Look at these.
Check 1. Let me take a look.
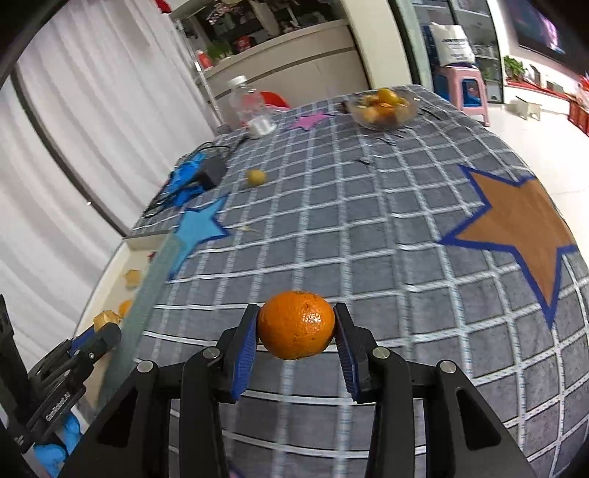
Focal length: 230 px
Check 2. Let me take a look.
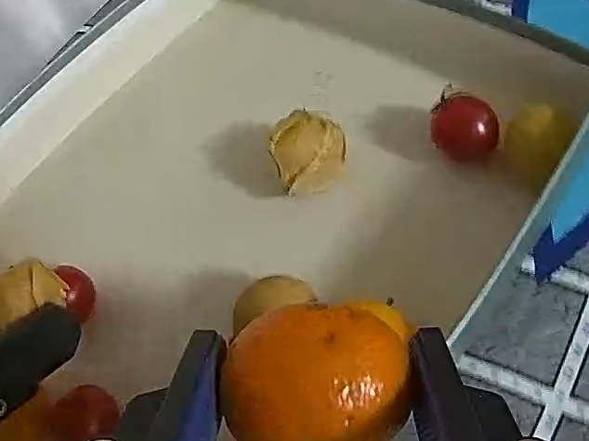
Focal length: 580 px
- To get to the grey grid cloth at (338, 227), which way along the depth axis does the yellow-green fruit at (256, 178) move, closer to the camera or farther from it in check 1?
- closer
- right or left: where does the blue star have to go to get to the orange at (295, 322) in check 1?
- right
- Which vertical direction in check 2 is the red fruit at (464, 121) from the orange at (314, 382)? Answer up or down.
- up
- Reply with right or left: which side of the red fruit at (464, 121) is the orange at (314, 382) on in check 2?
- left
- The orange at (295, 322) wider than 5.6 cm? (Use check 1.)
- no
